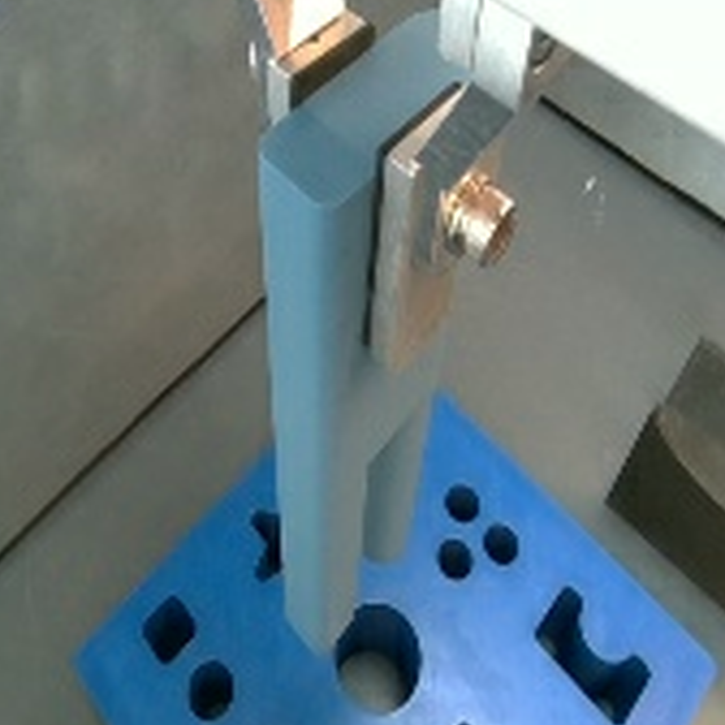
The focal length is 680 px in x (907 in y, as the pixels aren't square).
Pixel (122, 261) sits 44cm from the camera.
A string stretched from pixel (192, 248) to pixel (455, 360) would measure 19cm.
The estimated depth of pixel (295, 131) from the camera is 13cm.
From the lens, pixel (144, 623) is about 33cm away.
